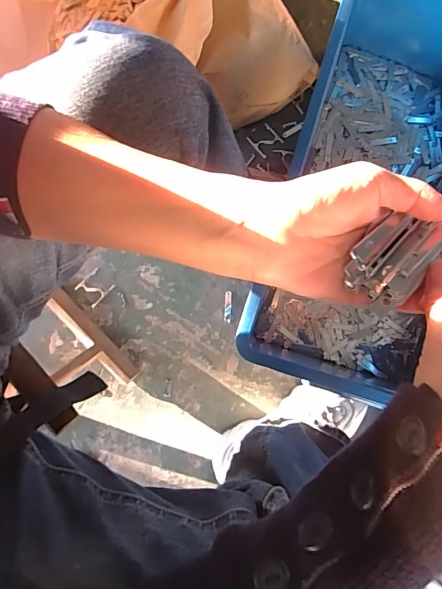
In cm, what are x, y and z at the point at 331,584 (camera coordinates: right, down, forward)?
(4.3, 11.0, 17.2)

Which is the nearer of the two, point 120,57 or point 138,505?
point 120,57

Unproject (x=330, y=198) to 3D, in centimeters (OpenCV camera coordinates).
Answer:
(5.3, -4.7, 19.6)

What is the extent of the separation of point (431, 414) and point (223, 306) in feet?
1.86

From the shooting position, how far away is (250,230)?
20.3 centimetres

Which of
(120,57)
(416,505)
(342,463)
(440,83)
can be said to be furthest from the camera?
(440,83)

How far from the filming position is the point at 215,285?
73.1cm

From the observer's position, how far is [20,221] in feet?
0.78

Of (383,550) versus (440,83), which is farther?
(440,83)

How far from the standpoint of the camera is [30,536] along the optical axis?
1.039 feet

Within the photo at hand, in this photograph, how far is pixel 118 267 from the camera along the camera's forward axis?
749mm

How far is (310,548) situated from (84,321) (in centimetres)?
62.5

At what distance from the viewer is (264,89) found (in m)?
0.70

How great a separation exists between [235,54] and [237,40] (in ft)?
0.07

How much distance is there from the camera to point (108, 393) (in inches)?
29.04

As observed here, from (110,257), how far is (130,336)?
142 millimetres

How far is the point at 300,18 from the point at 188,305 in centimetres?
58.7

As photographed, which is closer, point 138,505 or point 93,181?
point 93,181

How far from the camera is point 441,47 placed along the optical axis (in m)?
0.65

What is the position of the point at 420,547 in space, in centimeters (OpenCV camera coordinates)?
(7.4, 9.3, 16.1)

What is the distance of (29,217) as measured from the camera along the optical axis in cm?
23.6

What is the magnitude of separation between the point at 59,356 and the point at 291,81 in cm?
62.3

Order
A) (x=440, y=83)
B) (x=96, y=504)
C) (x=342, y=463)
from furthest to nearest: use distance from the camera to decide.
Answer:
1. (x=440, y=83)
2. (x=96, y=504)
3. (x=342, y=463)
